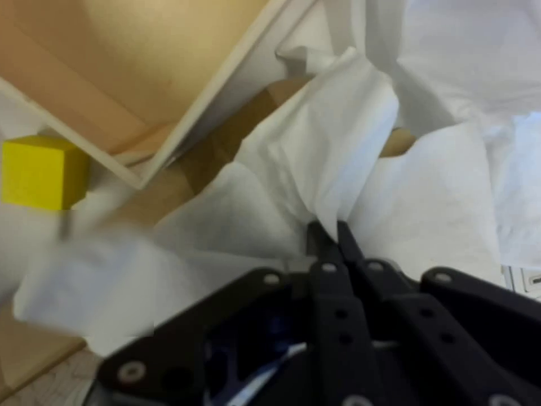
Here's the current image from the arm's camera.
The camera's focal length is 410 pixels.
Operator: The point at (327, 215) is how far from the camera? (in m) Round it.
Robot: Looks like 0.16 meters.
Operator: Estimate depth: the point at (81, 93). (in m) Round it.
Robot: That's 0.19 meters.
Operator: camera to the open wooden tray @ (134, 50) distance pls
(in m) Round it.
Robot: Roughly 0.20 meters.
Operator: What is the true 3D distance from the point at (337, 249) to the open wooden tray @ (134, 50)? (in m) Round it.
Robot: I get 0.14 meters.
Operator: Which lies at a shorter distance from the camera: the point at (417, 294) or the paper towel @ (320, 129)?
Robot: The point at (417, 294) is nearer the lens.
